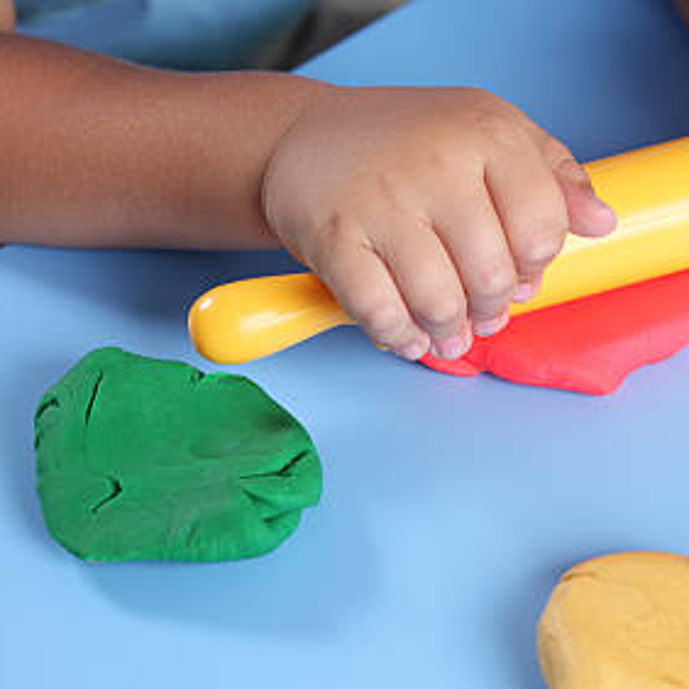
| real length of the green play dough at <169, 462> | 6.2 cm. |
| the flattened red dough at <614, 331> camera depth | 49.6 cm. |
| line length the flattened red dough at <614, 331> to the yellow rolling pin at <643, 245> | 2.3 cm. |
